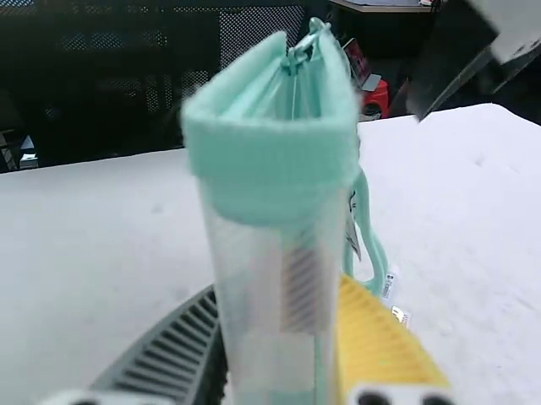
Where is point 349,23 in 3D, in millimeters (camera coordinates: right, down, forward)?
(408, -937, 1987)

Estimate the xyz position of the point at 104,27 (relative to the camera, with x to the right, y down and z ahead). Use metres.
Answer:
(-0.202, -0.214, 0.465)

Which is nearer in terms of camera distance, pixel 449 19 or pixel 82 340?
pixel 449 19

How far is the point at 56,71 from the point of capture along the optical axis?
19.72 inches

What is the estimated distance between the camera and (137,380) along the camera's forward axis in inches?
3.26

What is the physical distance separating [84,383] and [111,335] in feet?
0.117

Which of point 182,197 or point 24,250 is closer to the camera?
point 24,250

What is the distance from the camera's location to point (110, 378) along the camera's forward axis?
0.082 m

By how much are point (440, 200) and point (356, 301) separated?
0.360 m

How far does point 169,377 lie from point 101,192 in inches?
14.16

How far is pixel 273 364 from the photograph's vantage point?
0.094 m

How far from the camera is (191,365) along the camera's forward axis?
0.089 m

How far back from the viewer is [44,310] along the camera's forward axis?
28.3 centimetres

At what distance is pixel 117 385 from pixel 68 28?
49.5 centimetres

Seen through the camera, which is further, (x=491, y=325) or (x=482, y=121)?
(x=482, y=121)

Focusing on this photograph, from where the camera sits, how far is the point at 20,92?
52.0 cm

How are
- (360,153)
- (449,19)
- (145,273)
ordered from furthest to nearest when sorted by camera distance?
(360,153) → (145,273) → (449,19)

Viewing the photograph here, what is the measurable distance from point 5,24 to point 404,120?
0.555 meters

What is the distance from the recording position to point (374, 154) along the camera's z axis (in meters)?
0.513

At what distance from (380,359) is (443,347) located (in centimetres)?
22.2

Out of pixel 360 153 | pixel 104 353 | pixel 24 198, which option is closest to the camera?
pixel 104 353

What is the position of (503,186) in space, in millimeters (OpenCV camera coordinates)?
(284, -21, 468)

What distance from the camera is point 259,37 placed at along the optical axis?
549 millimetres
